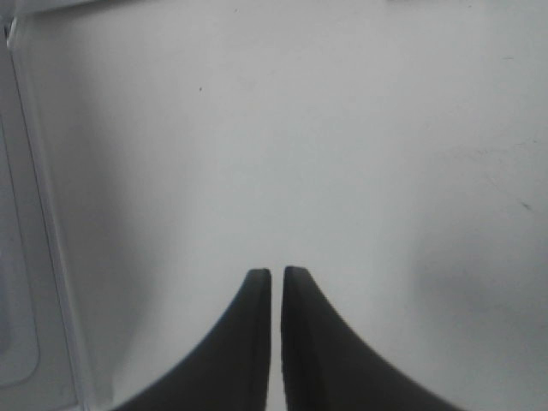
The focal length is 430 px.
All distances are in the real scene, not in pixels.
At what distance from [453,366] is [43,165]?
30.2cm

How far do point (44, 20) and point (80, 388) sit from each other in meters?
0.284

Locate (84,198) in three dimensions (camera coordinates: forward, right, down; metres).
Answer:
(0.309, -0.136, 0.006)

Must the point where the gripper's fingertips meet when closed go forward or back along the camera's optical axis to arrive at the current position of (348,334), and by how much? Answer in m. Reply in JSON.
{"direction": "back", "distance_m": 0.037}

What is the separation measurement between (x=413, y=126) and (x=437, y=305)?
9.1cm

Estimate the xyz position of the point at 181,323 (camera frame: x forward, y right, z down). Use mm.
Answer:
(259, -55, 80)

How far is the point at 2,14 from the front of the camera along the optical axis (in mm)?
352

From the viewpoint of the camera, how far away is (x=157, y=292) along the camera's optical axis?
0.270 meters

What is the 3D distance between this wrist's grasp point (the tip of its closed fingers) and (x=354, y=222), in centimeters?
11.8

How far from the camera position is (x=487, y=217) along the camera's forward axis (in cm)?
20.5

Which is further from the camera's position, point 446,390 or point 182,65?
point 182,65

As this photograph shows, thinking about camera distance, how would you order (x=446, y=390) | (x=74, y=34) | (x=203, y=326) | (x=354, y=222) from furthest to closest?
(x=74, y=34)
(x=203, y=326)
(x=354, y=222)
(x=446, y=390)

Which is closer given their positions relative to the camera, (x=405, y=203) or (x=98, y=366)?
(x=405, y=203)

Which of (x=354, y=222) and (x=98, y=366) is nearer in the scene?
(x=354, y=222)

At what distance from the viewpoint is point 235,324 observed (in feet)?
0.283

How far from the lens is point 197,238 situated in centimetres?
26.6

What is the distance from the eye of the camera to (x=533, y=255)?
7.67 inches

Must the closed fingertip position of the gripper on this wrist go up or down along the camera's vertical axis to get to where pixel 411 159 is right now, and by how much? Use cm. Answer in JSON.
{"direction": "up", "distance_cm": 4.7}

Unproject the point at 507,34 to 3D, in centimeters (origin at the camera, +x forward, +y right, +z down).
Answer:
(21.6, 11.7, -7.8)

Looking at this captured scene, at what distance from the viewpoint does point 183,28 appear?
0.302 metres

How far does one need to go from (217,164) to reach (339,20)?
114 millimetres

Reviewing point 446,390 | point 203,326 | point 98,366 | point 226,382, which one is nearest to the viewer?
point 226,382

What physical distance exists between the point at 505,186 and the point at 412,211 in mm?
43

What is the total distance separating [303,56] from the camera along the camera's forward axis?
0.260 metres

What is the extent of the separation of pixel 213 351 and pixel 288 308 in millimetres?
27

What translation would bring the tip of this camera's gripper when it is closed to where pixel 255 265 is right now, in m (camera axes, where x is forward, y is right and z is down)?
(0.127, -0.011, 0.012)

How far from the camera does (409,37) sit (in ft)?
0.775
